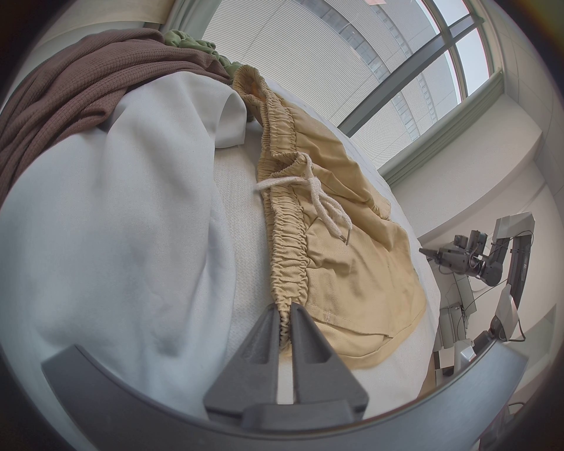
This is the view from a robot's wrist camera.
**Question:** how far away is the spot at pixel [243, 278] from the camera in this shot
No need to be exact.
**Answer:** 9 cm

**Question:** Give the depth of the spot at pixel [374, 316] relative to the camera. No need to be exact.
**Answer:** 13 cm

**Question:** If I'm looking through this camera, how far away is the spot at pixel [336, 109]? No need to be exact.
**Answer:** 109 cm

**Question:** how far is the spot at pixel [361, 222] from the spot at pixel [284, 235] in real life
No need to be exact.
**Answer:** 15 cm

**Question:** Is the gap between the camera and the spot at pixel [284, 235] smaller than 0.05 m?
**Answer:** No

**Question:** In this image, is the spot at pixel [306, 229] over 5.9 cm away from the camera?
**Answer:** Yes

